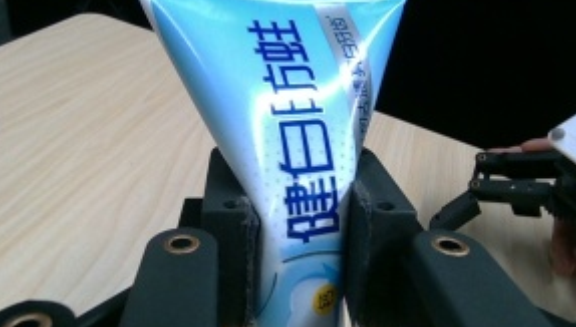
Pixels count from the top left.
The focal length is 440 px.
Operator: So how far away from us is the tube near (298, 137) in this picture (centimeters)?
Robot: 8.5 centimetres
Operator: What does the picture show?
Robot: A black gripper holds a blue and white tube with Chinese characters above a light wood-look table, with another black mechanical part at the right.
Operator: If you stretched a string from pixel (243, 61) straight to pixel (137, 199), how long would it be (centimeters)?
Robot: 24.0 centimetres
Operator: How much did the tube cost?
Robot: Can't tell from the photo
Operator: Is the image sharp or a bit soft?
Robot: A bit soft
Operator: How far away from the viewer does pixel (75, 185) sit (centimeters)?
Robot: 29.8 centimetres
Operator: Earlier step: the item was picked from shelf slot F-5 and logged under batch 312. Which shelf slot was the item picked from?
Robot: The item was picked from shelf slot F-5.
